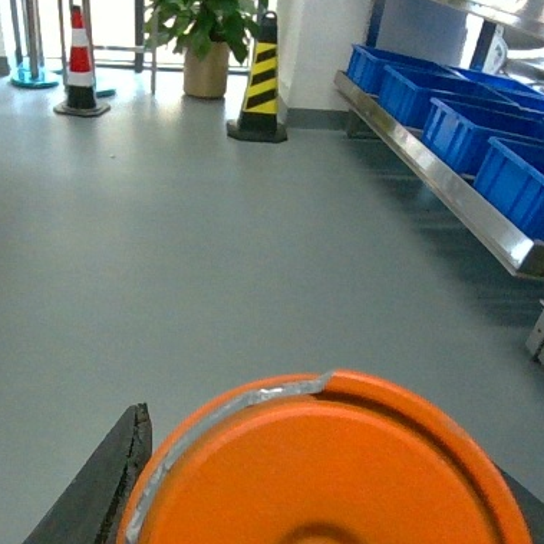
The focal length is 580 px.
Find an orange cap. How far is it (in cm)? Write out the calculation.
Location: (325, 538)
Edges: (122, 514), (521, 514)
Apparent size = 521 - 122 = 399 px
Actual size ≈ 4.5 cm
Depth = focal length · actual size / apparent size = 580 · 4.5 / 399 = 6.5 cm
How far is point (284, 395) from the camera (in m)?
0.067
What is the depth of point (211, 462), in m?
0.065
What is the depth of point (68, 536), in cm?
6.8
